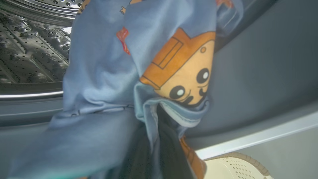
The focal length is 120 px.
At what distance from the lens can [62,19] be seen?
27.0cm

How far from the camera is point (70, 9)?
27.2 cm
